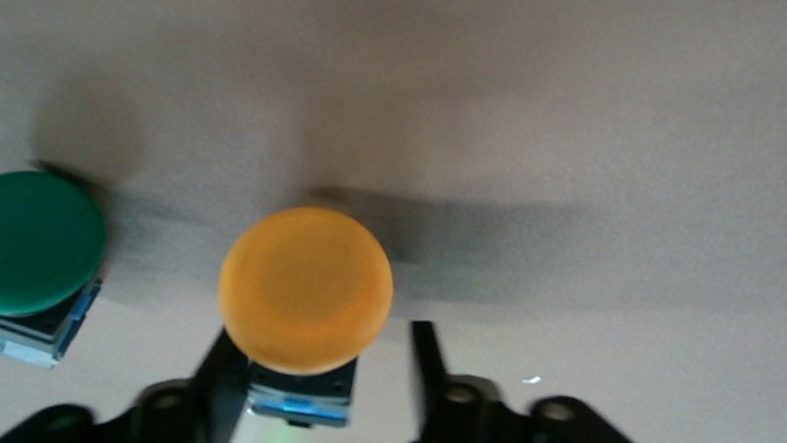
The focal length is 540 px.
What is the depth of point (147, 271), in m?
0.181
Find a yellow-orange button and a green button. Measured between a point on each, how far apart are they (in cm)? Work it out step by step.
Yellow-orange button: pixel (306, 288), depth ≈ 11.2 cm
Green button: pixel (15, 244), depth ≈ 13.2 cm
Difference in the image plane ≈ 7.5 cm
Depth difference = 13.2 - 11.2 = 2.0 cm
Straight-line distance = sqrt(difference in the image plane^2 + depth difference^2) = sqrt(7.5^2 + 2.0^2) = 7.8 cm
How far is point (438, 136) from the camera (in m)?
0.115
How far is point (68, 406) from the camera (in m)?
0.111
